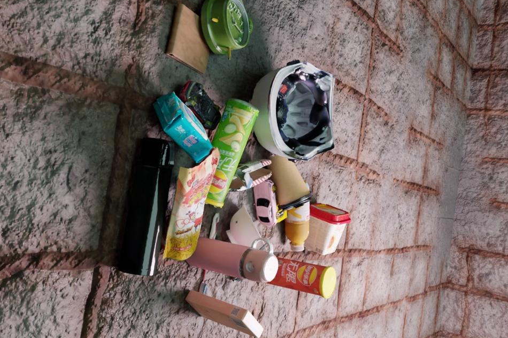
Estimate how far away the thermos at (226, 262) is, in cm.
99.0
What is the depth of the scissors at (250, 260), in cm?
110.4
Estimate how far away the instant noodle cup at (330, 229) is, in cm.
140.7
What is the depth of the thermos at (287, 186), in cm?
121.5
